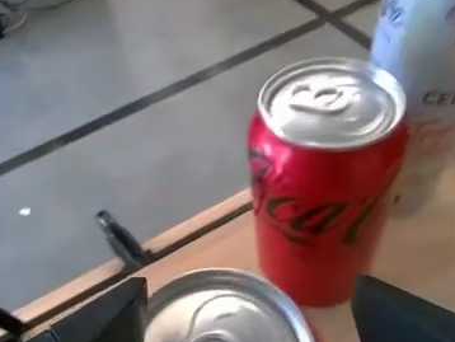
Query: If the red cola can @ <328, 137> were turned to face away from the pale tall can @ <446, 31>, which way would it face in the image, left or right?
(a) right (b) left
Result: (b)
Query: Sideways bump of the pale tall can @ <446, 31> with the gripper: trailing edge is left or right, camera view?
(a) right (b) left
Result: (b)
